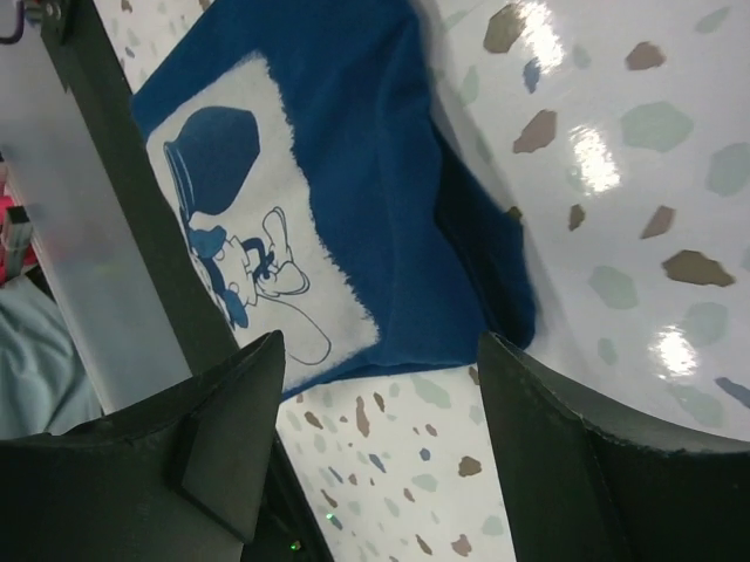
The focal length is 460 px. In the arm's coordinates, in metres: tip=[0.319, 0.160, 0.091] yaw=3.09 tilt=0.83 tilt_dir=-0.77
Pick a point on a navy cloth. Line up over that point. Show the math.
Navy cloth: at (345, 63)
Going straight down, the gripper lands at: (467, 294)
Gap right in the image ≈ -0.066 m
Gap up in the image ≈ 0.090 m
Image right, in the arm's axes = (cos(yaw), sin(yaw)) = (cos(3.09), sin(3.09)) = (-0.999, 0.052)
Image up, in the arm's axes = (-sin(yaw), cos(yaw)) = (-0.052, -0.999)
Move = gap right × image right + gap up × image up = -0.066 × (-0.999, 0.052) + 0.090 × (-0.052, -0.999) = (0.061, -0.093) m
New position = tip + move = (0.319, 0.160) + (0.061, -0.093) = (0.380, 0.067) m
Length of the move = √(0.061² + (-0.093)²) = 0.111 m
Lined up to begin with (within 0.02 m)? 0.111 ≥ 0.02, so no
